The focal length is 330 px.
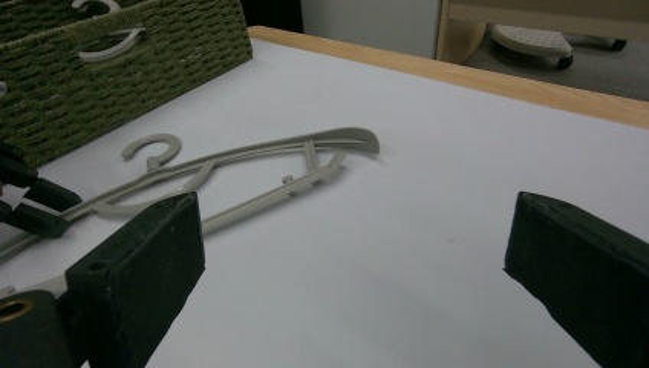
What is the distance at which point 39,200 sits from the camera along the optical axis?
298 mm

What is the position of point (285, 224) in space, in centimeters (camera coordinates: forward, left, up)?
(27.7, 3.2, -3.4)

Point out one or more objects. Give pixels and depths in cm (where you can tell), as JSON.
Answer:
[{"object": "basket", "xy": [153, 52], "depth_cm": 42.5}, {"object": "hanger", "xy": [253, 154]}]

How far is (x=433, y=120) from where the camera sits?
1.188 ft

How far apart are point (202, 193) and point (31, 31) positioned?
46.5 centimetres

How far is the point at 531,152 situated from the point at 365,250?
0.190 meters

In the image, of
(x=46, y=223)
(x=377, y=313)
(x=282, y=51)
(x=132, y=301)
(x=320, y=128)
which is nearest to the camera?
(x=132, y=301)

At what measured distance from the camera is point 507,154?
0.310m

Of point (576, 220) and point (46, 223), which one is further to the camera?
point (46, 223)

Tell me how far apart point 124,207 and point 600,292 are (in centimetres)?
34.3

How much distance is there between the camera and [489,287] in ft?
0.717

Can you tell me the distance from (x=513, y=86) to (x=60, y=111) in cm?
54.4

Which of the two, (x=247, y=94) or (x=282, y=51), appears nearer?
(x=247, y=94)

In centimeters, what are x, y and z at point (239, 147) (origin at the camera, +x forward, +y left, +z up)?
(35.3, 8.9, 3.8)

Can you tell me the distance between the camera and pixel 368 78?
446 millimetres

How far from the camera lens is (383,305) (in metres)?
0.218

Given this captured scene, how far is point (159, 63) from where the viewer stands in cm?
43.5

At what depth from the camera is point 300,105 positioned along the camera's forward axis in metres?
0.416
